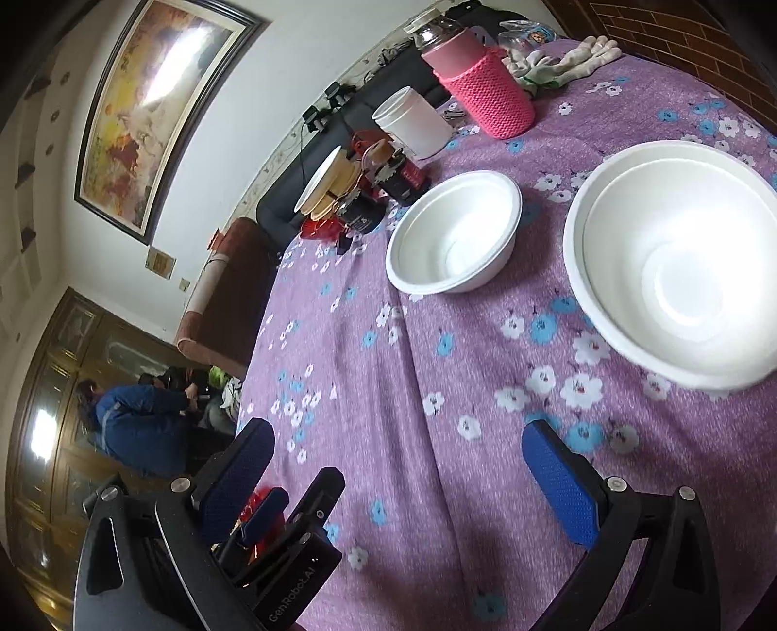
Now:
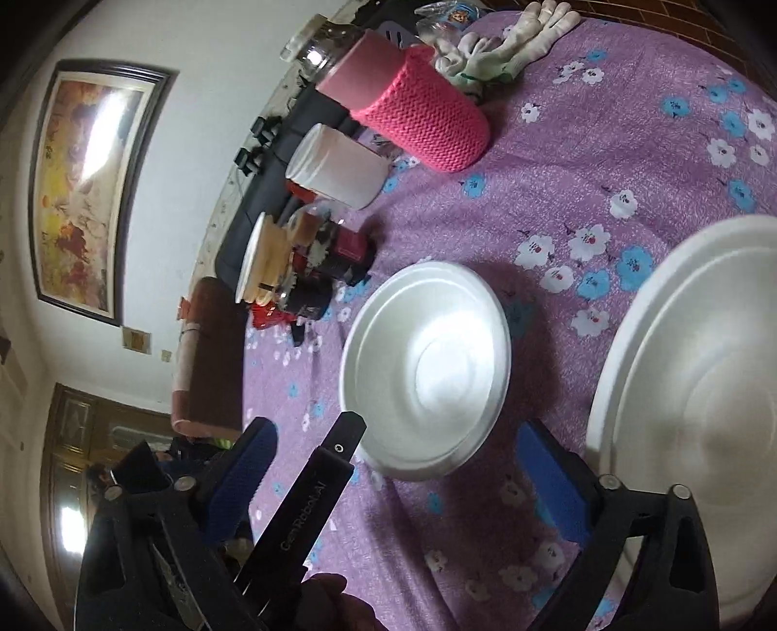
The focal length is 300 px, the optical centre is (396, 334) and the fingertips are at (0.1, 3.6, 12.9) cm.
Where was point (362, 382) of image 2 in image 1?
[406, 247]
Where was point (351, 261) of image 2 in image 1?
[411, 185]
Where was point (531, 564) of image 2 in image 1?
[524, 387]
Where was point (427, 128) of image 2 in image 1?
[490, 101]
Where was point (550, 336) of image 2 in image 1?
[549, 225]
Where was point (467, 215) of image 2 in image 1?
[506, 161]
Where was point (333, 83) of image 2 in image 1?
[435, 55]
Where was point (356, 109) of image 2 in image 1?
[445, 77]
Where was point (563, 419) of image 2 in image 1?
[555, 273]
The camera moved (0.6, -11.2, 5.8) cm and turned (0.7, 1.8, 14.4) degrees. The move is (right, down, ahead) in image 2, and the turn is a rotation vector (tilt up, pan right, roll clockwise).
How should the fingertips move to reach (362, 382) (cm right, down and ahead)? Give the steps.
Same point in image 1: (406, 247)
Lens distortion: small
With the camera's turn undone = (406, 247) rotated by (-0.7, -1.8, -14.4) degrees = (375, 252)
Shift in y = 252 - 382 = -130 px
Pixels from centre = 252 - 334 = -82 px
Depth = (focal length * move down - pixels from centre * move ahead) / shift = (300 * (-11.2) - (-82) * 5.8) / (-130) = (-3360 - (-475.6)) / (-130) = -2884.4 / (-130) = 22.2 cm
Right of the camera ~ -2.6 cm
Down from the camera ~ 3.7 cm
Offset = (right, down, depth) - fingertips = (-2.6, 3.7, 22.2) - (0.1, 3.6, 12.9) = (-2.7, 0.1, 9.3) cm
Would closing now pinch that exact spot? no
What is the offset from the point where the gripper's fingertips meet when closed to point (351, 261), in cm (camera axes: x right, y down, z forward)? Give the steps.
Same point in image 1: (411, 185)
Lens distortion: too large to triangulate
Estimated depth ~ 29.7 cm
Right of the camera ~ -4.6 cm
Down from the camera ~ -7.4 cm
Offset = (right, down, depth) - fingertips = (-4.6, -7.4, 29.7) - (0.1, 3.6, 12.9) = (-4.7, -11.0, 16.8) cm
Would closing now pinch that exact spot? no
